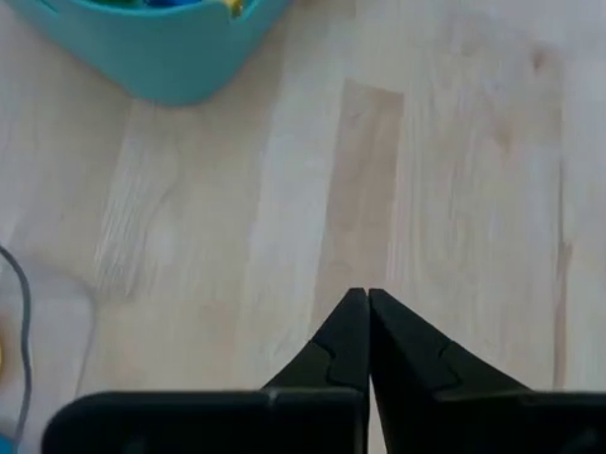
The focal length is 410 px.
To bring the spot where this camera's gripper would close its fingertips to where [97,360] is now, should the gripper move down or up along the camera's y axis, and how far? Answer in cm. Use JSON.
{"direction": "down", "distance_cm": 6.0}

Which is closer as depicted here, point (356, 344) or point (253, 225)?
point (356, 344)

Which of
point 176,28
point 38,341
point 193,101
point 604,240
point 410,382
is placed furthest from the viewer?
point 604,240

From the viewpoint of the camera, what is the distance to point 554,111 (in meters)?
0.331

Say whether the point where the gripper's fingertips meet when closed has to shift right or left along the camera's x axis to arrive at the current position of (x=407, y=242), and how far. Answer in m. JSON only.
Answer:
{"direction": "right", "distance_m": 0.059}

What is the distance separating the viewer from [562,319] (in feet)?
0.980

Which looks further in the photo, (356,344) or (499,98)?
(499,98)

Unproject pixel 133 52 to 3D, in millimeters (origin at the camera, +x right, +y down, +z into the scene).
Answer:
(-89, -92, 219)

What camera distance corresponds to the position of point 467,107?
1.046 feet

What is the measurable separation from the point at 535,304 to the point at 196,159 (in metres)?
0.270

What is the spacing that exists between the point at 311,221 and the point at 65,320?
164mm

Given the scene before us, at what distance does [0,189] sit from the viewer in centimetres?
25.9

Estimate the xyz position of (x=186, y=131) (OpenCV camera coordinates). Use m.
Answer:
(-0.079, -0.065, 0.283)

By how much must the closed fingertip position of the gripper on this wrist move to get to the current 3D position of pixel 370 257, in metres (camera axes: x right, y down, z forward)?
(0.031, 0.002, 0.177)

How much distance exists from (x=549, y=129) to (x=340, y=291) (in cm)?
22.5

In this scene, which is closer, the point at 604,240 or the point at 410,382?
the point at 410,382

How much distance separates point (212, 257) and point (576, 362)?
27.9cm

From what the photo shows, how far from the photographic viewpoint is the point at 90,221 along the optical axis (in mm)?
264

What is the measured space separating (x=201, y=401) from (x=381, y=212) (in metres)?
0.266

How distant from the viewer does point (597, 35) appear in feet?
1.157

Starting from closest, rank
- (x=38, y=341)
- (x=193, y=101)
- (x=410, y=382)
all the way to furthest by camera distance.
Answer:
(x=410, y=382)
(x=38, y=341)
(x=193, y=101)

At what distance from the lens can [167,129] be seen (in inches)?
11.09

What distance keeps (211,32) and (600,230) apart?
32.4cm

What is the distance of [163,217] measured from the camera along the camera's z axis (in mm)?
271

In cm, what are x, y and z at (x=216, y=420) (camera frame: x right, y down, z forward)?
(-0.8, 1.7, 3.6)

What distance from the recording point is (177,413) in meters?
0.036

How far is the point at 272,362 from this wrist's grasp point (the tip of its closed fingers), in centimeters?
17.3
